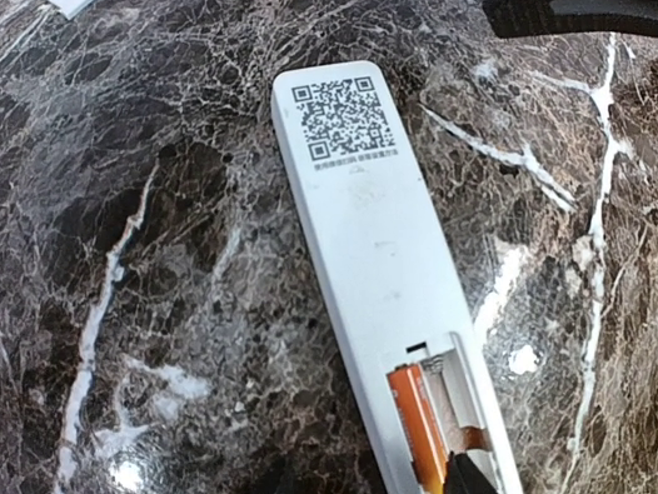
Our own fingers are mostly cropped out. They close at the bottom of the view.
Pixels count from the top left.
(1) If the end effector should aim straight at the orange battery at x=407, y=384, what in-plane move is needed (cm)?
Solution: Go 0.9 cm to the right and 1.1 cm up.
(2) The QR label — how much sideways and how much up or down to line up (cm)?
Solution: That's 0.8 cm to the left and 7.2 cm up.
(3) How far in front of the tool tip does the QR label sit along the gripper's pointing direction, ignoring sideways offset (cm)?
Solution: About 6.3 cm along the axis.
